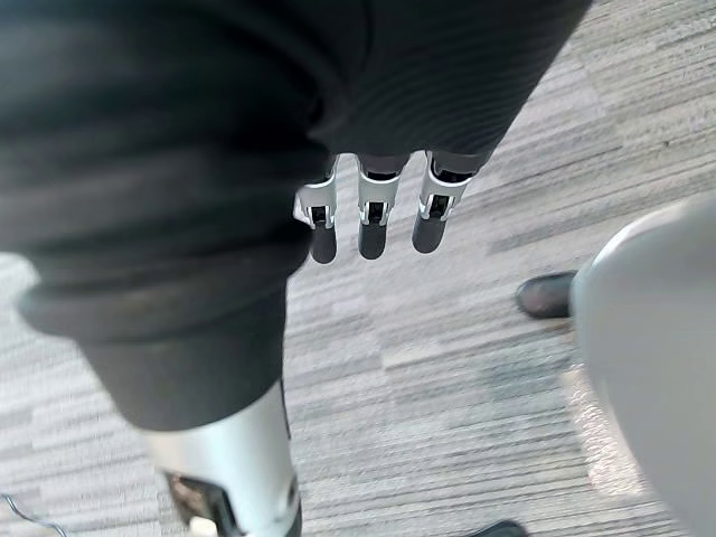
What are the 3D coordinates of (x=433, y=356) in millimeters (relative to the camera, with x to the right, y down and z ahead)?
(137, 120, 555)

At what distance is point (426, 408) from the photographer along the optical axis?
21.47 inches

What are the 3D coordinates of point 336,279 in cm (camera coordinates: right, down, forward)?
(-2.5, -0.7, 61.8)

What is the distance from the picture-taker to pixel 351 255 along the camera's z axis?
0.618 metres

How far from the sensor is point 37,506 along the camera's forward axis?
70.6 cm

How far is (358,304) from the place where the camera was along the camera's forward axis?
600mm

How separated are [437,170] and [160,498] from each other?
0.778 metres

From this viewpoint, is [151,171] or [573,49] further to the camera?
[573,49]

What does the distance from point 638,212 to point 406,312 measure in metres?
0.378

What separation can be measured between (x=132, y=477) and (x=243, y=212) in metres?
0.830

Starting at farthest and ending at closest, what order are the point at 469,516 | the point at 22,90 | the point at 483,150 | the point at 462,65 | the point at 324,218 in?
the point at 469,516, the point at 324,218, the point at 483,150, the point at 462,65, the point at 22,90

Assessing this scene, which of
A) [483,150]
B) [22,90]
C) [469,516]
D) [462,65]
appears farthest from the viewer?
[469,516]

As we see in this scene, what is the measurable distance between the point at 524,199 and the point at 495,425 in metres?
0.361

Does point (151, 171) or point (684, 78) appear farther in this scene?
point (684, 78)

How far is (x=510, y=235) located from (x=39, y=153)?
596 mm

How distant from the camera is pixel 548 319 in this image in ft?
1.730

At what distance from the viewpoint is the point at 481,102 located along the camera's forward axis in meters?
0.076

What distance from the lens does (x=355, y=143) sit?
0.085m

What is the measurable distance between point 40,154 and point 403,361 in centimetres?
56.1

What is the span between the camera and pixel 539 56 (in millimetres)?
68

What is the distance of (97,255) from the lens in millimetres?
45

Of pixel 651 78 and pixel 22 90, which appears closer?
pixel 22 90

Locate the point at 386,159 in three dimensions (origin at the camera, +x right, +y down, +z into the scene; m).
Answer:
(0.013, -0.043, 0.116)
